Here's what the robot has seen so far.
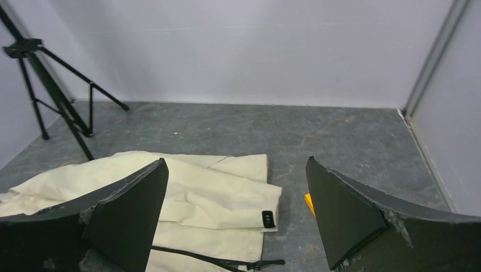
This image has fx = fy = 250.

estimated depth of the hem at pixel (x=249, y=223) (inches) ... 17.8
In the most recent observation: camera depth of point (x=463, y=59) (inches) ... 20.0
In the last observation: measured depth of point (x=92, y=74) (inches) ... 33.8
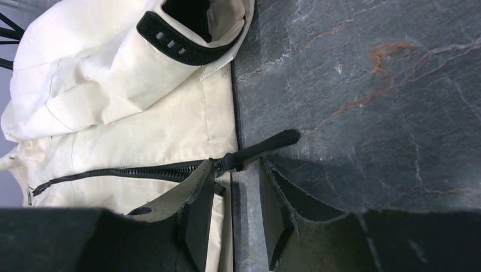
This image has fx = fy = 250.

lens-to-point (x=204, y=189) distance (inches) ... 4.2
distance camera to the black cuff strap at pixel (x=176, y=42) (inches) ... 4.7
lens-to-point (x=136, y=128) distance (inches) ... 9.2
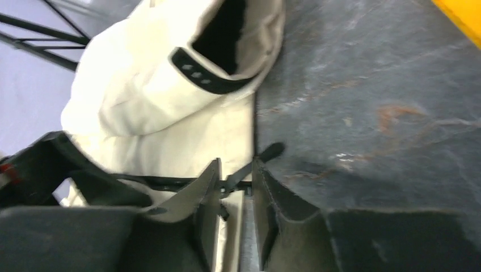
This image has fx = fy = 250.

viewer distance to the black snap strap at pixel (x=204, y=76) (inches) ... 5.4
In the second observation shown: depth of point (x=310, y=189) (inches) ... 5.3
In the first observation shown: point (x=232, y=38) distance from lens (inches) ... 26.8
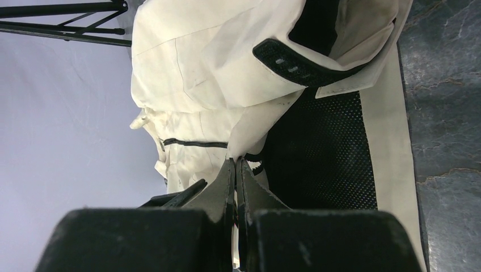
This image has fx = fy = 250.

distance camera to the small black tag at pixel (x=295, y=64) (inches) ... 4.8
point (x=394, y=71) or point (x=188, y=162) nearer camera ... point (x=394, y=71)
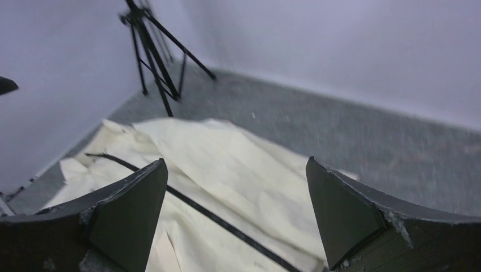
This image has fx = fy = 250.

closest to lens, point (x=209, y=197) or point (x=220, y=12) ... point (x=209, y=197)
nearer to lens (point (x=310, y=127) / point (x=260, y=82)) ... point (x=310, y=127)
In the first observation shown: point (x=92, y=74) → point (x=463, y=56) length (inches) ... 41.1
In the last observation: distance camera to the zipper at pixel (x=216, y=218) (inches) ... 19.7
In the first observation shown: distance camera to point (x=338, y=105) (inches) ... 29.7
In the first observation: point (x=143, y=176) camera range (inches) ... 4.4
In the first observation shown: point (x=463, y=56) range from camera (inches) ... 20.0
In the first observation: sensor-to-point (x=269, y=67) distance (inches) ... 28.2
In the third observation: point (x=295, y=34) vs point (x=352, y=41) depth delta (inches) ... 1.1
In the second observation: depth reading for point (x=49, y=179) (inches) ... 15.7
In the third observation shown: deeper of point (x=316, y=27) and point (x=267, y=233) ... point (x=316, y=27)
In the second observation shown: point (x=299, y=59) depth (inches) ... 5.5
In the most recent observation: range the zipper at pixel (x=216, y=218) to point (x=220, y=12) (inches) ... 23.5
